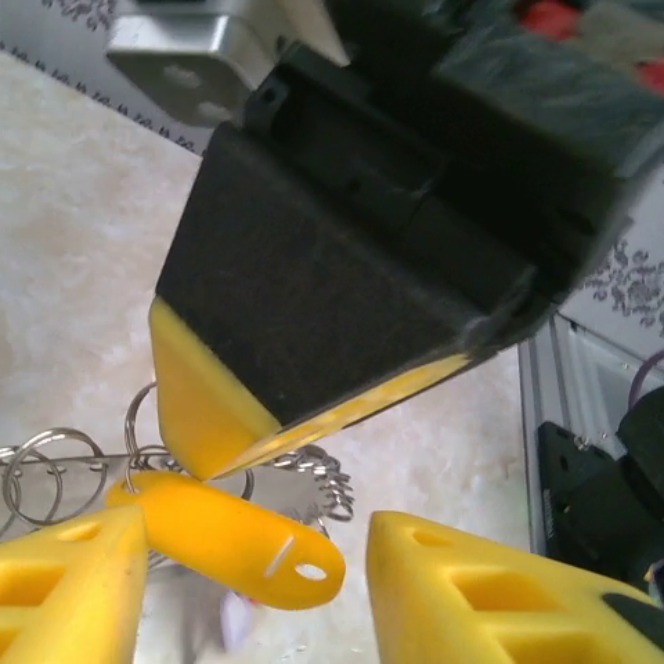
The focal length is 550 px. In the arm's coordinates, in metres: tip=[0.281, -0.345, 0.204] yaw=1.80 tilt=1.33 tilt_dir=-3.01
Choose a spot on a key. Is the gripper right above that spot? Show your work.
Key: pixel (237, 534)
Spot straight below the gripper: (235, 564)
Error right in the image ≈ 0.000 m
Error up in the image ≈ 0.005 m
Image right, in the arm's axes = (cos(yaw), sin(yaw)) = (cos(1.80), sin(1.80)) = (-0.227, 0.974)
Image up, in the arm's axes = (-sin(yaw), cos(yaw)) = (-0.974, -0.227)
Move = error right × image right + error up × image up = 0.000 × (-0.227, 0.974) + 0.005 × (-0.974, -0.227) = (-0.005, -0.001) m
Goal = tip + move = (0.281, -0.345) + (-0.005, -0.001) = (0.276, -0.346) m
Distance to move = √((-0.005)² + (-0.001)²) = 0.005 m
Lined up (within 0.02 m)? 0.005 < 0.02, so yes
